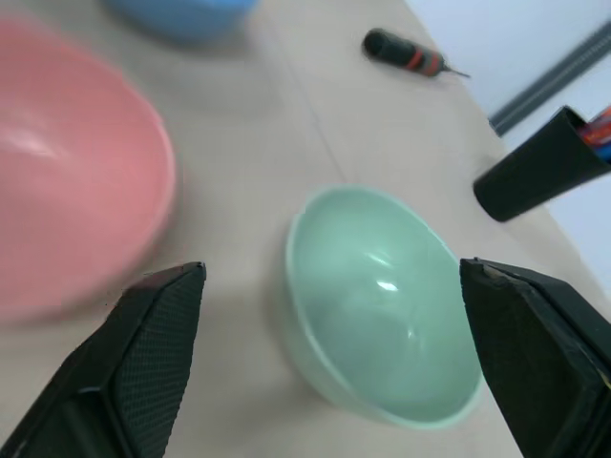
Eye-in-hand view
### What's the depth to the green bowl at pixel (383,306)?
about 26.3 cm

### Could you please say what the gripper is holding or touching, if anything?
The gripper doesn't appear to be holding anything.

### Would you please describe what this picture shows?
The picture shows a light-coloured tabletop with green, pink and blue bowls, a black and red screwdriver, and a dark cup with colourful items in it, seen between two black gripper fingers.

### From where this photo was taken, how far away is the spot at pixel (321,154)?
about 32.8 cm

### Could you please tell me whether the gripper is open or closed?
The gripper is open.

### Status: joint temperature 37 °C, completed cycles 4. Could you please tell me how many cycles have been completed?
The status message reports 4 completed cycles.

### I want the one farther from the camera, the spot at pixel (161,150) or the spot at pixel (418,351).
the spot at pixel (418,351)

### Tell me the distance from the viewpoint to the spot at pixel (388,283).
about 27.1 cm

